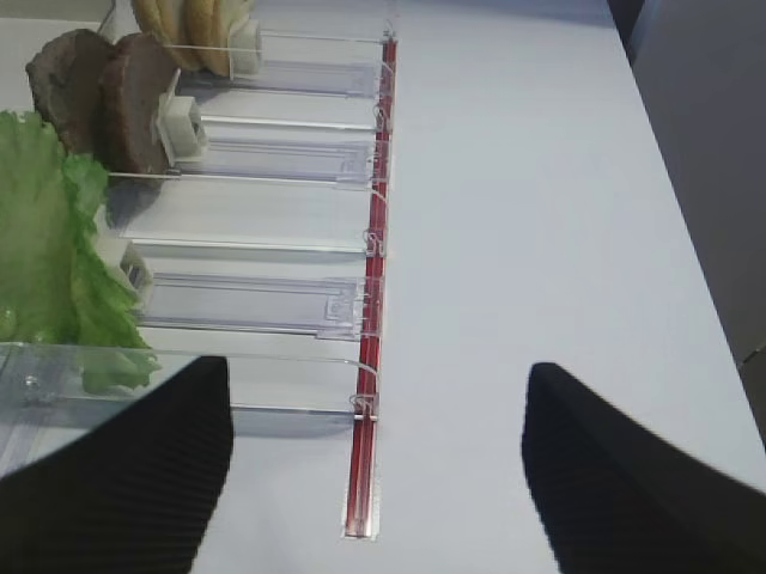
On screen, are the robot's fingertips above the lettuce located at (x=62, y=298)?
no
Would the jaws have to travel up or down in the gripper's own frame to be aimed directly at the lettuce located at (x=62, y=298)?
down
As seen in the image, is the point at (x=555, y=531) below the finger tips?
yes
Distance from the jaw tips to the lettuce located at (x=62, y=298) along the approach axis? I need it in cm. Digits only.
16.3
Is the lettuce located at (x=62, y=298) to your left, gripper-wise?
yes
